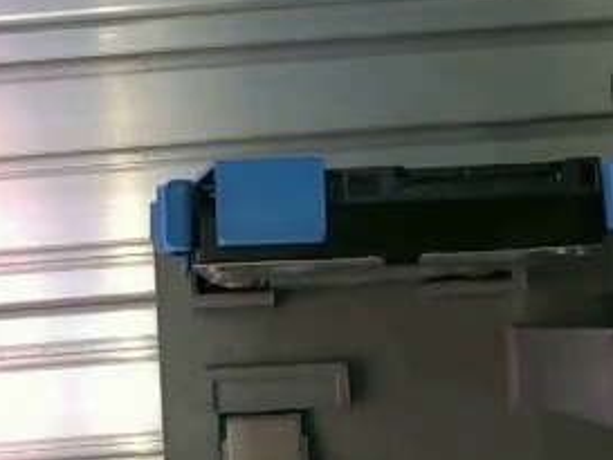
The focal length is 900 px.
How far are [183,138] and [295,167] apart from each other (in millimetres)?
171

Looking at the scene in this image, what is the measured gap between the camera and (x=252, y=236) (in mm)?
210

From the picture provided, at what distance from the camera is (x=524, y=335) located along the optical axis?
349 millimetres

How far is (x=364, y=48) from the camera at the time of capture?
0.38m

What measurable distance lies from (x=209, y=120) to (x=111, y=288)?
82mm

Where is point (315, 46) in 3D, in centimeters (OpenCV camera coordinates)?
(0.3, -7.7, 38.2)

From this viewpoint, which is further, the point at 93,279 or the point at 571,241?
the point at 93,279

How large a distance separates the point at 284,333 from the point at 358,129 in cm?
9.1

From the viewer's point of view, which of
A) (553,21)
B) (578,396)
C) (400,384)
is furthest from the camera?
(553,21)

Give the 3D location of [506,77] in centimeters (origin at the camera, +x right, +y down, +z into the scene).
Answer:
(8.4, -6.4, 38.3)

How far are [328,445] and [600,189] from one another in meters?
0.18

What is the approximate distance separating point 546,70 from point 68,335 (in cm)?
22.9

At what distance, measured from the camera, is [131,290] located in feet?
1.21

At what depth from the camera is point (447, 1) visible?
15.19 inches

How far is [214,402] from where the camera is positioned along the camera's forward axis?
1.144 ft

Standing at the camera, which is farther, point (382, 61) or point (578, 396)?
point (382, 61)

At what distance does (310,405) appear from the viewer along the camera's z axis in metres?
0.35

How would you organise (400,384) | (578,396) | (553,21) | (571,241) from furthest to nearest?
(553,21)
(400,384)
(578,396)
(571,241)

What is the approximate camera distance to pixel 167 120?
0.38m

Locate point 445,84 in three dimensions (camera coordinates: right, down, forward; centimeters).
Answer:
(5.8, -6.1, 38.2)

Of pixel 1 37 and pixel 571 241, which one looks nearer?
pixel 571 241

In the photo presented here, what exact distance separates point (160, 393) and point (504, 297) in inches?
5.76

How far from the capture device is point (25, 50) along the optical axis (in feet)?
1.23
